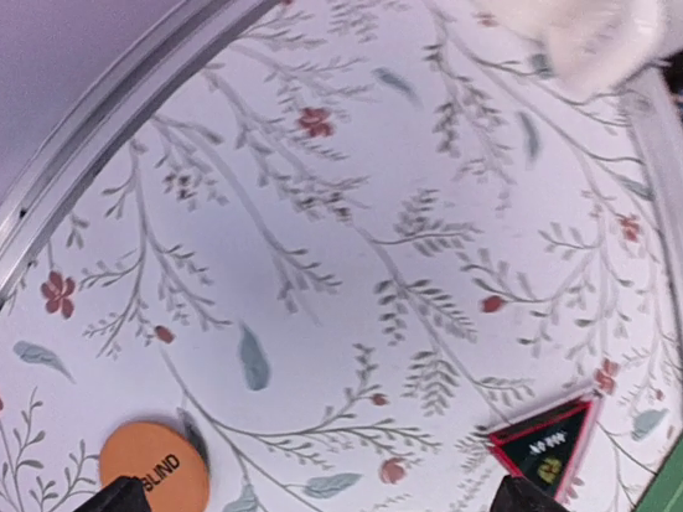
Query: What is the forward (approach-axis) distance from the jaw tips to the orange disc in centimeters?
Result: 4.4
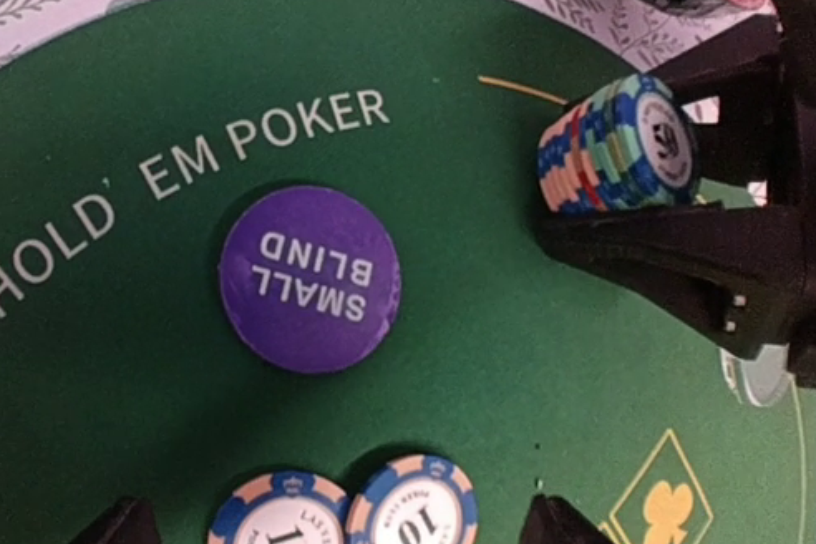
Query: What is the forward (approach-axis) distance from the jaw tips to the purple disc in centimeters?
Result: 5.9
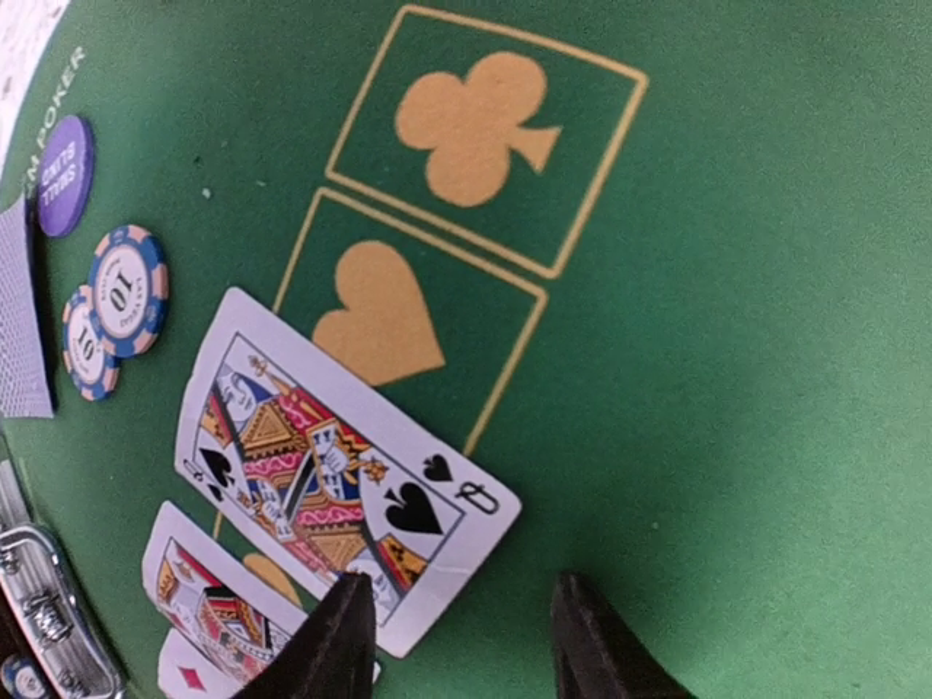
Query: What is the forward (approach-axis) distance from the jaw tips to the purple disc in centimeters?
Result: 8.7
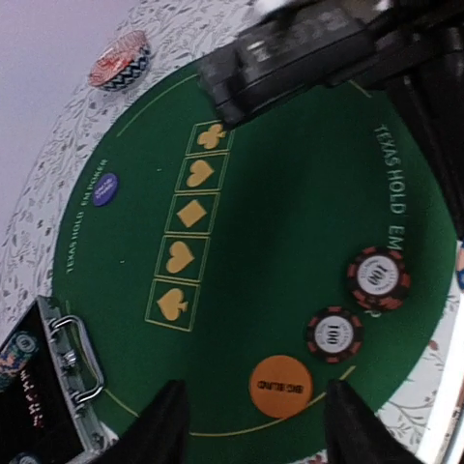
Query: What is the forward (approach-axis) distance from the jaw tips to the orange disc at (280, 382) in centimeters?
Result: 9.3
